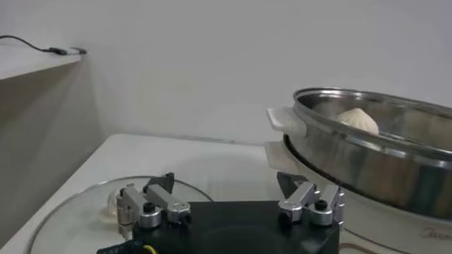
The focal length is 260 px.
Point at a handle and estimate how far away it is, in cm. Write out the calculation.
Position in the image: (287, 123)
Edges: (267, 116), (304, 123)
Apparent span = sqrt((304 - 267)**2 + (123 - 116)**2) = 38 px
Actual span ~ 5.4 cm
Depth = focal length * actual span / apparent span = 260 * 5.4 / 38 = 36.9 cm
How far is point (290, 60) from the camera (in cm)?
68.7
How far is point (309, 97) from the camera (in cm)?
46.5
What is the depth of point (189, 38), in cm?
68.0
